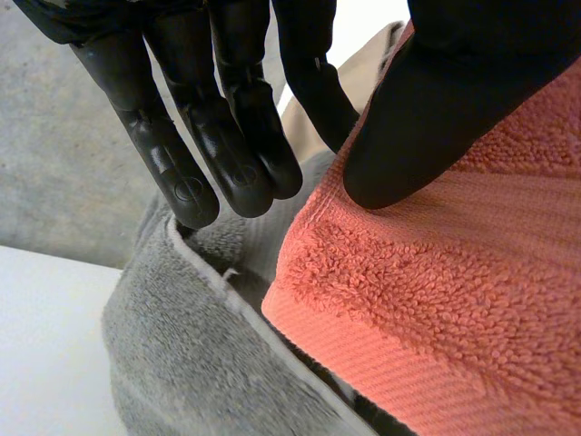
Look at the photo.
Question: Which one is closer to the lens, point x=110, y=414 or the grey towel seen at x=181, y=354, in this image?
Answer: the grey towel seen at x=181, y=354

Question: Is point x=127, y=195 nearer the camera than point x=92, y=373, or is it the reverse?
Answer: point x=92, y=373

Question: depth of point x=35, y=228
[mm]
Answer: 542 mm

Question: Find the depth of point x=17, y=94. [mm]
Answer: 480 mm

